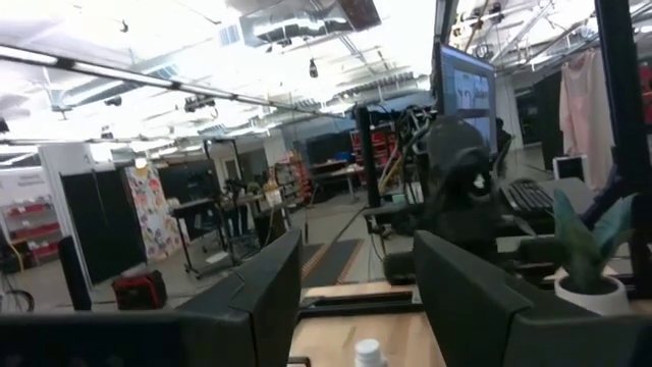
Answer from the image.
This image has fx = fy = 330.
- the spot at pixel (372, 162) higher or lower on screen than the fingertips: higher
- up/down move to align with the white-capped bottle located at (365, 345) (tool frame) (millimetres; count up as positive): -328
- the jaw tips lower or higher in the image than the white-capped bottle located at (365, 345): higher
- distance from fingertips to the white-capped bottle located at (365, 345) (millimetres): 432
